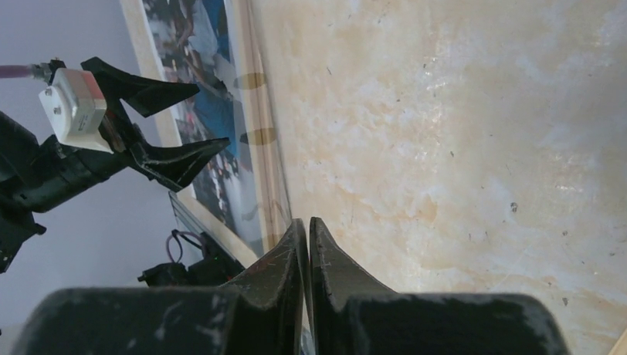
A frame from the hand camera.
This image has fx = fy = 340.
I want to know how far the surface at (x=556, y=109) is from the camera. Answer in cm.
15
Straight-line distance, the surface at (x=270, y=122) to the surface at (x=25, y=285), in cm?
75
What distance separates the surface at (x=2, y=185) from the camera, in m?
0.31
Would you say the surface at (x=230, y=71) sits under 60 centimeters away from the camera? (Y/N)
Y
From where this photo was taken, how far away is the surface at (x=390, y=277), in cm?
28
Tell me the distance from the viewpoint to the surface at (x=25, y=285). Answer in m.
0.72
